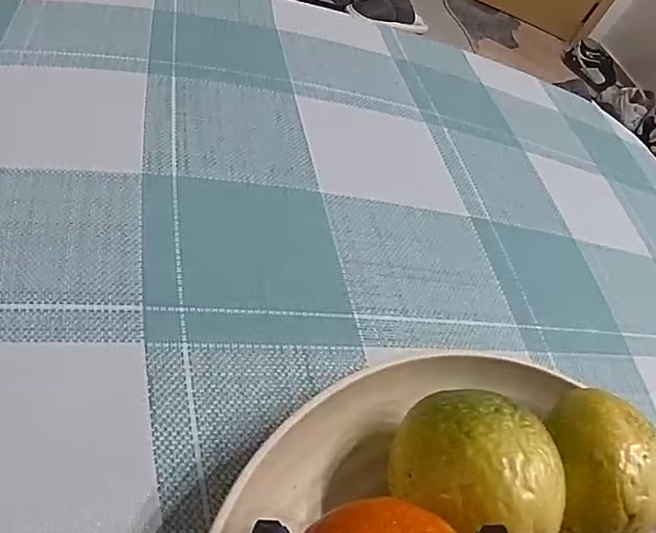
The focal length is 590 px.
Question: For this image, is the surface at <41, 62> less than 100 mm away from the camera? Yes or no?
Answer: No

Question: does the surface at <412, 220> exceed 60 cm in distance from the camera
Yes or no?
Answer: No

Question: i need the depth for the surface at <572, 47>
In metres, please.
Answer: 2.574 m

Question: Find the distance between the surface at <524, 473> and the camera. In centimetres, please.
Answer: 14.8 cm

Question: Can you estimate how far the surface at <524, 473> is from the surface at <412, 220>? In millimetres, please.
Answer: 167 mm

